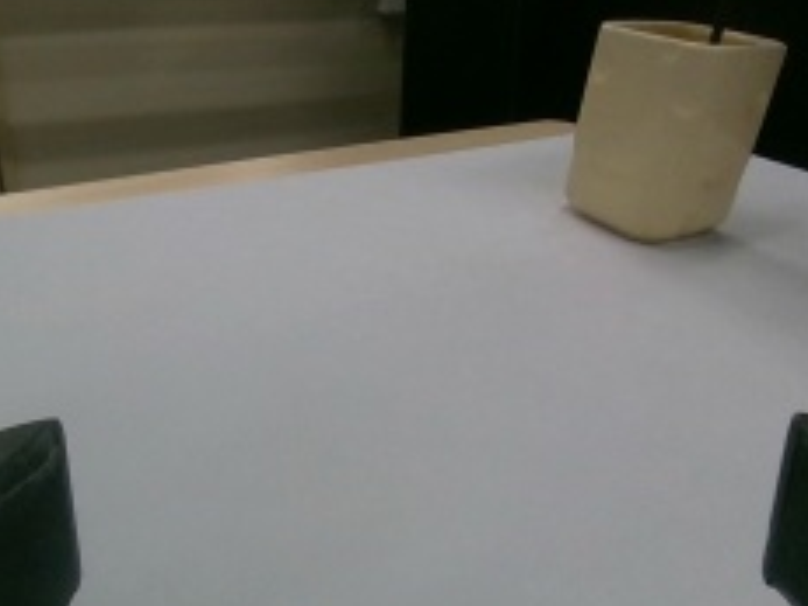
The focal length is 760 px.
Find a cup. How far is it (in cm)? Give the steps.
Location: (676, 92)
Edges: (580, 109), (750, 151)
Size in the image = √((750 - 580)² + (151 - 109)²) = 175 px
Real size ≈ 9.8 cm
Depth = focal length × real size / size in the image = 760 × 9.8 / 175 = 42.6 cm
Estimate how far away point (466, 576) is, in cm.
21.9
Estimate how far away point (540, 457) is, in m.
0.27
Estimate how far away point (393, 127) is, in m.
1.90
